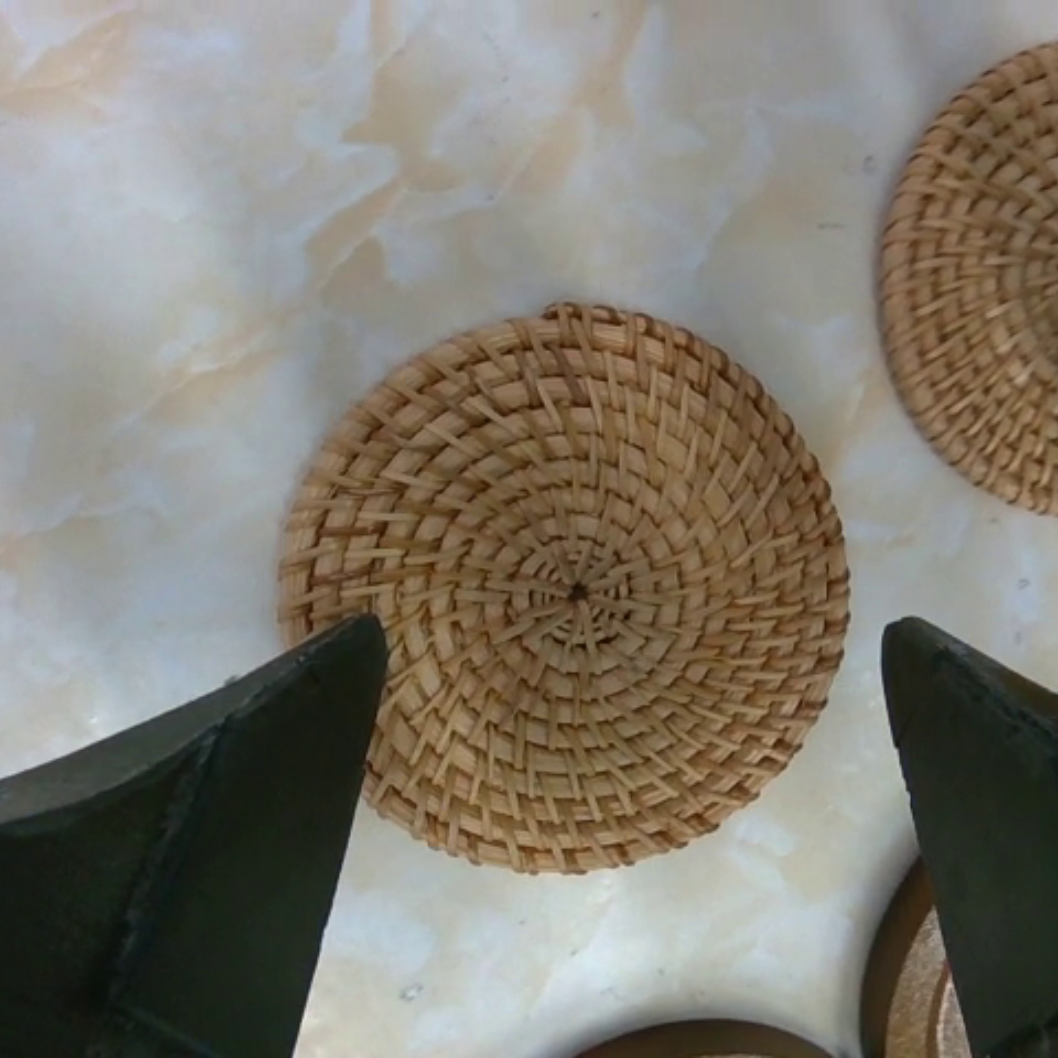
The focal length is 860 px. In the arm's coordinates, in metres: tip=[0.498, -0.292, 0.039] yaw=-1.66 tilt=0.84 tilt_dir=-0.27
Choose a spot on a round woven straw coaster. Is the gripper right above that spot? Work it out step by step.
Round woven straw coaster: pixel (580, 516)
Where the gripper would land: (620, 628)
Gap right in the picture ~ -0.008 m
Gap up in the picture ~ 0.021 m
Picture right, in the arm's axes = (cos(yaw), sin(yaw)) = (cos(-1.66), sin(-1.66)) = (-0.089, -0.996)
Picture up, in the arm's axes = (-sin(yaw), cos(yaw)) = (0.996, -0.089)
Move = gap right * picture right + gap up * picture up = -0.008 * (-0.089, -0.996) + 0.021 * (0.996, -0.089) = (0.022, 0.006) m
Goal = tip + move = (0.498, -0.292) + (0.022, 0.006) = (0.520, -0.286) m
Distance to move = sqrt(0.022**2 + 0.006**2) = 0.023 m
Lined up (within 0.02 m)? 0.023 >= 0.02, so no
